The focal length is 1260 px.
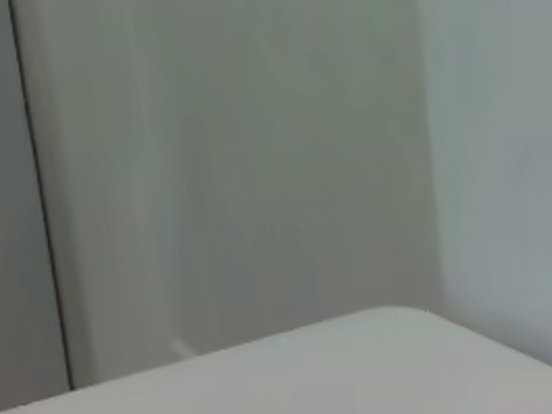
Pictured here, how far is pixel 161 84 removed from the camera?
1.34 m

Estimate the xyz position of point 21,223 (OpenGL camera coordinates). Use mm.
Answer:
(-421, -27, -2114)

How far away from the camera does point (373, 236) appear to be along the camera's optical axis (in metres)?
0.94

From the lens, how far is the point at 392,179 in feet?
2.93

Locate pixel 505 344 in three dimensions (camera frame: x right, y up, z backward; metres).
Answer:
(0.137, -0.082, -0.762)

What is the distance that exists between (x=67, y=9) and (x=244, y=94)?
575 mm

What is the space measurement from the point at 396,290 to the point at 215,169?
36.7 cm

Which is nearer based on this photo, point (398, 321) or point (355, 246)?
point (398, 321)

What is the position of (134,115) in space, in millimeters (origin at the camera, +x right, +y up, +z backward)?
(-164, 106, -1456)

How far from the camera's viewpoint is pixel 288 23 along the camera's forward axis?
101.0 centimetres

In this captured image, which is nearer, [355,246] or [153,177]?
[355,246]

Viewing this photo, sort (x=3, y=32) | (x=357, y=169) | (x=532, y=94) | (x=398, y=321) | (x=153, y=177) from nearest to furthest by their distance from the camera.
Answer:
(x=532, y=94) → (x=398, y=321) → (x=357, y=169) → (x=153, y=177) → (x=3, y=32)

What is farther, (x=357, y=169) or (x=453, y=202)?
(x=357, y=169)

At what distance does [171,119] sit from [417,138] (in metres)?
0.53

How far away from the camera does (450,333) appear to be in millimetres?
764

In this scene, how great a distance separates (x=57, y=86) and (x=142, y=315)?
389mm

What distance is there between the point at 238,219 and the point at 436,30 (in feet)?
1.58

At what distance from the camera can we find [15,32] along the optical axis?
6.489 ft

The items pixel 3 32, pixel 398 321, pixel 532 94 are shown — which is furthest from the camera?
pixel 3 32

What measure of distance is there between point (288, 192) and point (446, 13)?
364mm

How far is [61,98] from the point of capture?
1.77 m

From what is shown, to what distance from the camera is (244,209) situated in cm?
119.0

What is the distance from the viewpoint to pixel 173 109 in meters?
1.31
